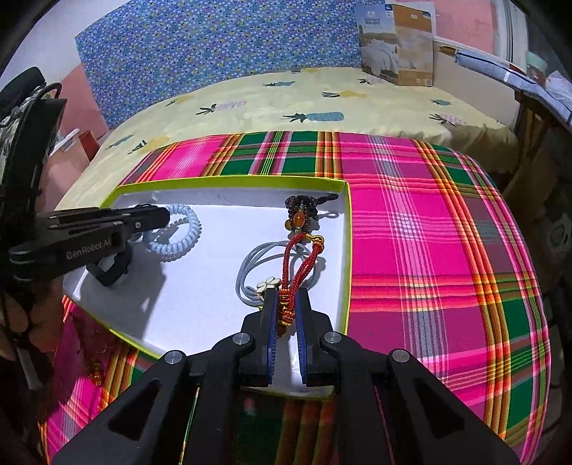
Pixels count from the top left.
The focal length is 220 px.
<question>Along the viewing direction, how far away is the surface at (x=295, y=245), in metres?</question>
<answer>0.166 metres.</answer>
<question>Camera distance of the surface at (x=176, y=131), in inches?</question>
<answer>24.0 inches.</answer>
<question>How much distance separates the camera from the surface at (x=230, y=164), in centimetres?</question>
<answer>26.4 centimetres.</answer>
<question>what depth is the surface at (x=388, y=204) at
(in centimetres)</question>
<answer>18.9 centimetres.</answer>
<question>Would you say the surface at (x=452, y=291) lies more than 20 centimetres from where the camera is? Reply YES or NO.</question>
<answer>NO.</answer>
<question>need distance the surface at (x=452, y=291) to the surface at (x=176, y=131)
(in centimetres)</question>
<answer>79.7 centimetres.</answer>
